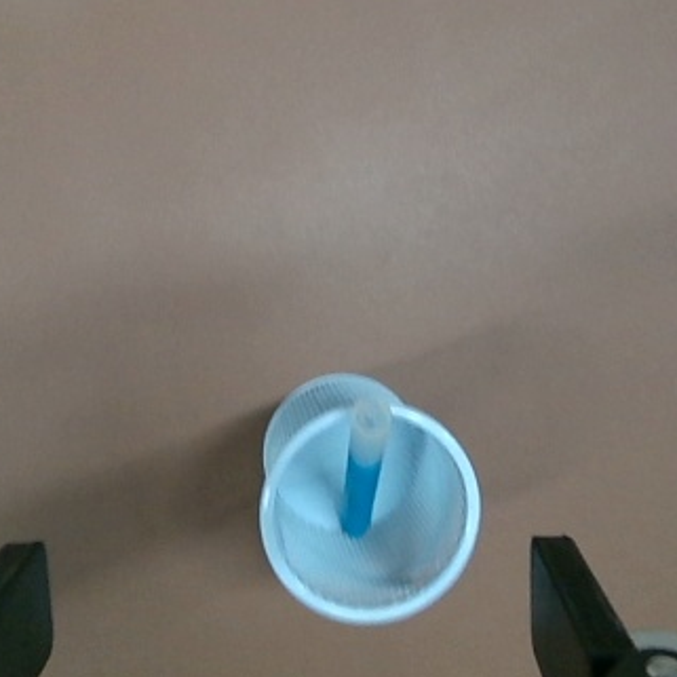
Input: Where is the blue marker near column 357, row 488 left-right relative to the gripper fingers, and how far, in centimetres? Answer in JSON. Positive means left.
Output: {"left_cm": -1.8}
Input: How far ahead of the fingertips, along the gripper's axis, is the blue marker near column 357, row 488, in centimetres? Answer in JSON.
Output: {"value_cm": 19.6}
